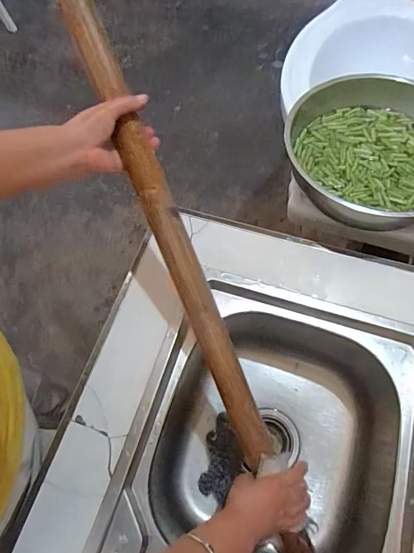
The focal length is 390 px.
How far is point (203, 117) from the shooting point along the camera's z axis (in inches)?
67.89

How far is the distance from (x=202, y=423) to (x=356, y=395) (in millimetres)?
279

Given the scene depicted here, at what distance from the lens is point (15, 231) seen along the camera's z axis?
1499mm

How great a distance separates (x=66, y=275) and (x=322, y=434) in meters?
1.12

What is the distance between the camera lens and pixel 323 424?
0.69 meters

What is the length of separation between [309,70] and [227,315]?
57.8cm

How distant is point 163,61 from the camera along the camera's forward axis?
187.6 cm

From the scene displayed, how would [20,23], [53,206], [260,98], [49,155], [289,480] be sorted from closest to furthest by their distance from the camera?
[49,155], [289,480], [53,206], [260,98], [20,23]

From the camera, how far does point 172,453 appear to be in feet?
1.90

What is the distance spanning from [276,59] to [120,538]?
2.03m

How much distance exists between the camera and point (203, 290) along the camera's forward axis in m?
0.52

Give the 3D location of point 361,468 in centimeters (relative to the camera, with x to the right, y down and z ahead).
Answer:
(25.7, 31.9, 64.8)

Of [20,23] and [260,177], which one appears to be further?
[20,23]

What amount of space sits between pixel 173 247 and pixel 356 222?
0.31 m

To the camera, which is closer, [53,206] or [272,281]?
[272,281]

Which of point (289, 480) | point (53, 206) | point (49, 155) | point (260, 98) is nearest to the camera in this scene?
point (49, 155)

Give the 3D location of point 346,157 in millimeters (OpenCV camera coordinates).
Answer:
(248, -210, 680)

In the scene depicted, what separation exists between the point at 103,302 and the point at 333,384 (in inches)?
38.49

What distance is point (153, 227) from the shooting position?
516mm

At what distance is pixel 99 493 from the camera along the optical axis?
0.51 meters

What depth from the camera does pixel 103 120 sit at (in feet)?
1.51

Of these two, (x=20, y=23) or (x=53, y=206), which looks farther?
(x=20, y=23)

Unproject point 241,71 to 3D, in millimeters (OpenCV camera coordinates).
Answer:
(174, -1044, 1964)
